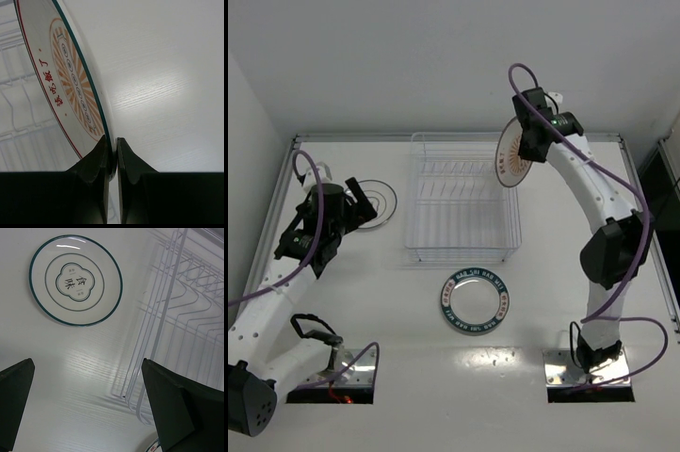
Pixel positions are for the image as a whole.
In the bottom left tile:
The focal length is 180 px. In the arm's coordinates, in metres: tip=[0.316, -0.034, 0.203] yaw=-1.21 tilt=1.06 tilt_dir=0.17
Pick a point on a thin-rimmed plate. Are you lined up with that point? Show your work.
Thin-rimmed plate: pixel (75, 280)
Where the gripper would land if lowered vertically: (56, 366)
Offset right in the image ≈ 0.031 m
Offset up in the image ≈ 0.166 m
Image right, in the arm's axes = (cos(yaw), sin(yaw)) = (cos(-1.21), sin(-1.21)) = (0.353, -0.936)
Image up, in the arm's axes = (-sin(yaw), cos(yaw)) = (0.936, 0.353)
Move = offset right · image right + offset up · image up = 0.031 · (0.353, -0.936) + 0.166 · (0.936, 0.353) = (0.166, 0.030) m
Goal = tip + move = (0.316, -0.034) + (0.166, 0.030) = (0.482, -0.004) m
Distance to move = √(0.166² + 0.030²) = 0.169 m
Lined up (within 0.02 m)? 0.169 ≥ 0.02, so no
